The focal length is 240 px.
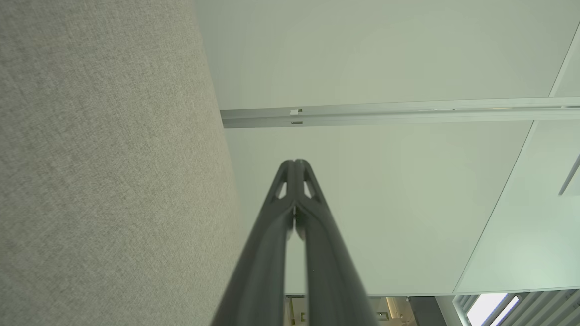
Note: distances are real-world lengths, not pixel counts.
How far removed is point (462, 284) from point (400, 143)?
831 mm

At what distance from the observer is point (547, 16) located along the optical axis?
0.547m

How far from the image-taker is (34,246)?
0.124m

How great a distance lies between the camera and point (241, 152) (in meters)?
0.822

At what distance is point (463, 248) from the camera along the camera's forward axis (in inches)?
38.56

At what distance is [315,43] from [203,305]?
611mm

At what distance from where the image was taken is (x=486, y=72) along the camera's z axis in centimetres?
62.7

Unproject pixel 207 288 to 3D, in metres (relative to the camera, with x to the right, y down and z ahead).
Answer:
(-0.112, 0.172, 0.331)

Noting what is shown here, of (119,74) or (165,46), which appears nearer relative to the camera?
(119,74)

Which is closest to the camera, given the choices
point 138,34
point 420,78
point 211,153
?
point 138,34

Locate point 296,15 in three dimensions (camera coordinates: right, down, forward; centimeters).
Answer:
(1.7, -37.0, 58.5)

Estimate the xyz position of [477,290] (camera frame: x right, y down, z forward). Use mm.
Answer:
(874, 593, 1112)

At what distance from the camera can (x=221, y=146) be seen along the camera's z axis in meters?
0.391

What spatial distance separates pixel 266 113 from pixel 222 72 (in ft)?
0.564

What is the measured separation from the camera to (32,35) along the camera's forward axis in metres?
0.118

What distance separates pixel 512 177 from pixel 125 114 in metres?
1.086

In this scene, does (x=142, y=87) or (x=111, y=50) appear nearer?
(x=111, y=50)

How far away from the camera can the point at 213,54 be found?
2.113 ft

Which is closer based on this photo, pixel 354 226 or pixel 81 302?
pixel 81 302

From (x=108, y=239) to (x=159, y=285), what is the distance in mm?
83

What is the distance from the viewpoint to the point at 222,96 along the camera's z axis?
2.320 ft

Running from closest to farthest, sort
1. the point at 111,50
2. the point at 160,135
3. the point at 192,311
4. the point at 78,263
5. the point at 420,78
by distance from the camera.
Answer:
1. the point at 78,263
2. the point at 111,50
3. the point at 160,135
4. the point at 192,311
5. the point at 420,78

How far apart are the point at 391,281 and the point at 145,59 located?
1.252 meters
